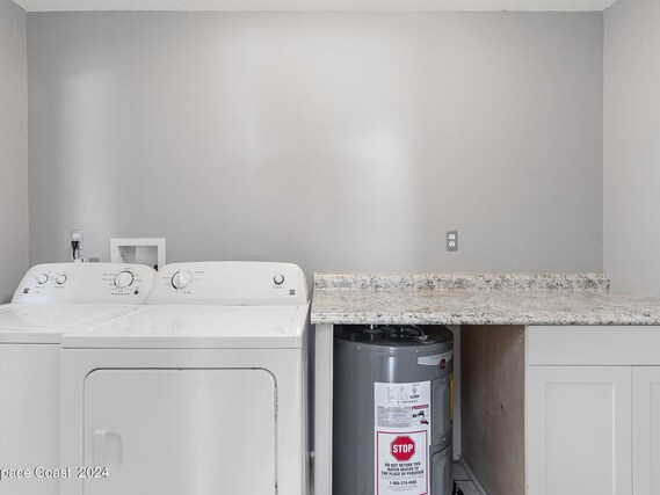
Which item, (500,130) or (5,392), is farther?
(500,130)

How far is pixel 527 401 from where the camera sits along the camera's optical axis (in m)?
1.38

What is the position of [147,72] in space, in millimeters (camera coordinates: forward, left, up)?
(2053, 912, 876)

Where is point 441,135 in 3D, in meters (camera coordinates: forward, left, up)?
(2.09, -0.55, 0.56)

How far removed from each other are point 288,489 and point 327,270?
1.08m

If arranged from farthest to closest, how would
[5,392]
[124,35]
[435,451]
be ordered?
[124,35] > [435,451] > [5,392]

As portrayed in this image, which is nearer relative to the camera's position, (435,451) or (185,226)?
(435,451)

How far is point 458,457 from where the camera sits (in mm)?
2167

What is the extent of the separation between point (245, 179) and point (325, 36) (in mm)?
812

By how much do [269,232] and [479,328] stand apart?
1.09 metres

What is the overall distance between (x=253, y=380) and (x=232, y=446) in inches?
7.7

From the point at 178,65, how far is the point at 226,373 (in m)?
1.62

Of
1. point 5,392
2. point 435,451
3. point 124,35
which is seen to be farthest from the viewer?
point 124,35

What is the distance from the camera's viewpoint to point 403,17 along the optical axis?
2079 mm

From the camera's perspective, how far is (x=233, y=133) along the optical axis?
2.06 m

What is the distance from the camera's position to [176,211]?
2.07 m

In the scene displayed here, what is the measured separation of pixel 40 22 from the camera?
6.70 feet

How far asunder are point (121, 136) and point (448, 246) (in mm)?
1728

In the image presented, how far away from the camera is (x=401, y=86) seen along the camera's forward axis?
2.08 m

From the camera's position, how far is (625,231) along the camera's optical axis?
6.47 feet

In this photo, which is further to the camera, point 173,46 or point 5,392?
point 173,46

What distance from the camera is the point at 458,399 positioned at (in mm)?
2189

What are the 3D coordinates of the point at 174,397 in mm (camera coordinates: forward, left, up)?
(1155, 437, -420)
